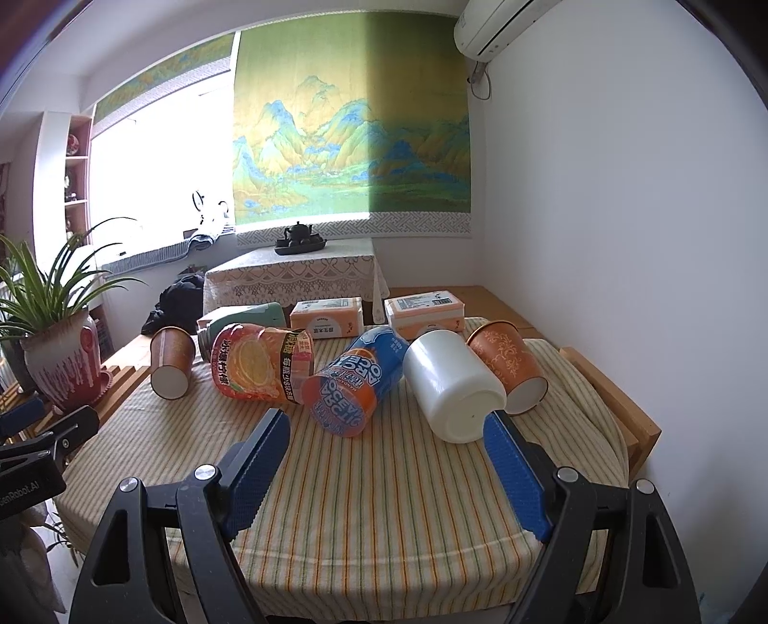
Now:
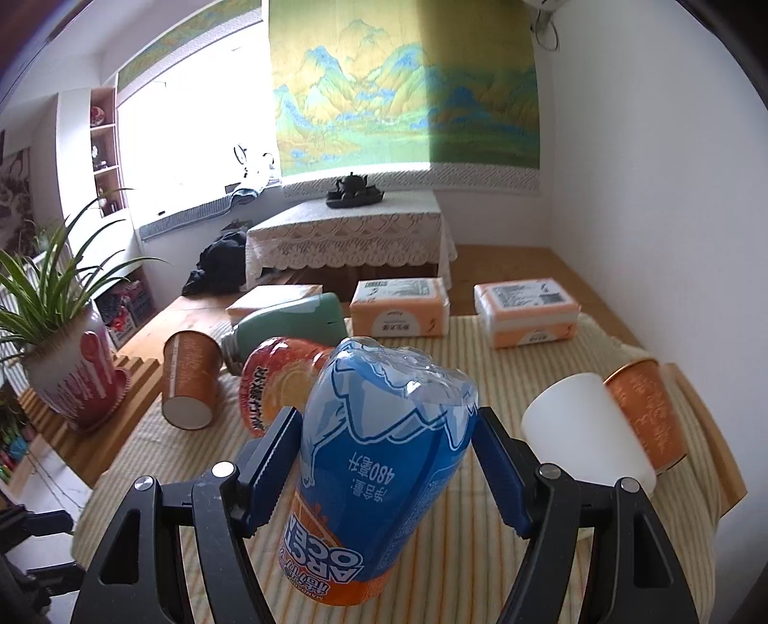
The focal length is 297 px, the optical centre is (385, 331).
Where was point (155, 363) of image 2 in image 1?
[132, 368]
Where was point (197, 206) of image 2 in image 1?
[157, 249]
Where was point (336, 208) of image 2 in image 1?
[283, 254]
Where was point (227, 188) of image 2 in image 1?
[185, 234]
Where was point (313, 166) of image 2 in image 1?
[264, 216]
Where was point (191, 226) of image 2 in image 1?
[151, 268]
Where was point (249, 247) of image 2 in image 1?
[206, 288]
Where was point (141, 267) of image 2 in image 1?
[102, 306]
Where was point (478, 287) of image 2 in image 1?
[387, 300]
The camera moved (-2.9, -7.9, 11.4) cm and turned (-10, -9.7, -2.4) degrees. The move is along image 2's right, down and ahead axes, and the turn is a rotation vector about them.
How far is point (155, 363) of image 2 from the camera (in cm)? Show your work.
Same point in image 1: (132, 368)
Lens distortion: too large to triangulate
Depth by eye ≈ 39.0 cm
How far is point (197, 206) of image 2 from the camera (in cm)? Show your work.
Same point in image 1: (157, 249)
Lens distortion: too large to triangulate
Depth by eye ≈ 163.6 cm
